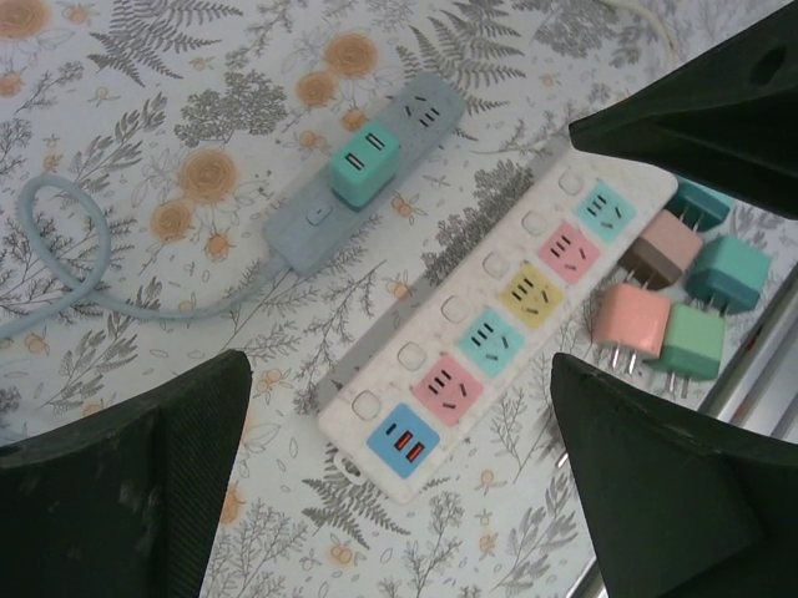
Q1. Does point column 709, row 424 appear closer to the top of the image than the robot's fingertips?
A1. Nope.

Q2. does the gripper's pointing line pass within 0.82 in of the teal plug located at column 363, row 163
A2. Nope.

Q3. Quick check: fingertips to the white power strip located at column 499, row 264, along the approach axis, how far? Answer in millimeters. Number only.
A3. 148

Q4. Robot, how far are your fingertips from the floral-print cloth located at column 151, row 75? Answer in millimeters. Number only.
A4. 344

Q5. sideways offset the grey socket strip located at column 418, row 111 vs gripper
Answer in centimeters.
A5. 1.3 to the right

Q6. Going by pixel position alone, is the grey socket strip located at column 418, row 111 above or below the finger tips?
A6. Above.

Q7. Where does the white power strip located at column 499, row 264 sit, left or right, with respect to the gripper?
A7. right

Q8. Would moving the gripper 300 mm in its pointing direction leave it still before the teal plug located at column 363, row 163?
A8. Nope.

